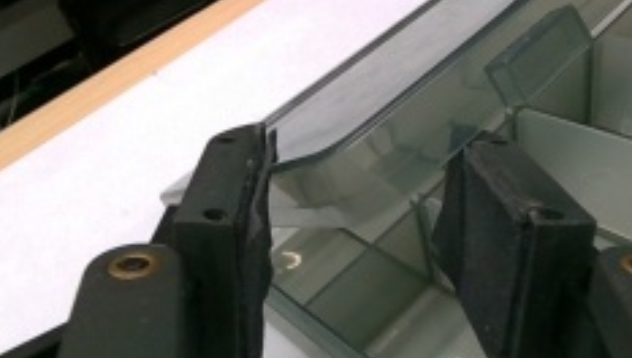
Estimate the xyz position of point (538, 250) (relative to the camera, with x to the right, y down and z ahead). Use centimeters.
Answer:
(2.9, 0.9, 7.6)

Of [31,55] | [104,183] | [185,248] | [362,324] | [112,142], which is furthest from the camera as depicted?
[31,55]

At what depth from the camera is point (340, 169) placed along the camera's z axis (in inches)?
3.29

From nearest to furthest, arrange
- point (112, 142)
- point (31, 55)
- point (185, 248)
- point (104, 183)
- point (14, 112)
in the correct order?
point (185, 248) → point (104, 183) → point (112, 142) → point (31, 55) → point (14, 112)

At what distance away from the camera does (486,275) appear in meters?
0.09

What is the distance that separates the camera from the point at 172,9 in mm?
1123

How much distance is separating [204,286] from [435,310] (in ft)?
0.42

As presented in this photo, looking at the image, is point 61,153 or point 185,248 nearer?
point 185,248

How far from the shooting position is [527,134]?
0.19m

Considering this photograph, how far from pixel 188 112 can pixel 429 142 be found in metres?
0.26

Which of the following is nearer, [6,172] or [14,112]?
[6,172]

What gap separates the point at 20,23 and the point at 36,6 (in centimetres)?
6.0

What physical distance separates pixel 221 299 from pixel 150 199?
21.3 cm

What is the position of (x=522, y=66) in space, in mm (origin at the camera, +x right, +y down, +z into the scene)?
(32, -18, 92)

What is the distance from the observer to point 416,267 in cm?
18.6

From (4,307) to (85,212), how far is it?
0.06 metres

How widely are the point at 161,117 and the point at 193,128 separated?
0.03 metres

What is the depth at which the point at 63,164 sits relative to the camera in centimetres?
32.8

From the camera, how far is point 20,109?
1.86m

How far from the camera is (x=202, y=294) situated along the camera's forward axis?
78mm

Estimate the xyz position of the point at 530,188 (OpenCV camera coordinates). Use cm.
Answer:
(3.0, 0.1, 8.3)

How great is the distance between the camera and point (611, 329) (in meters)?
0.07

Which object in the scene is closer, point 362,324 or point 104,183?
point 362,324
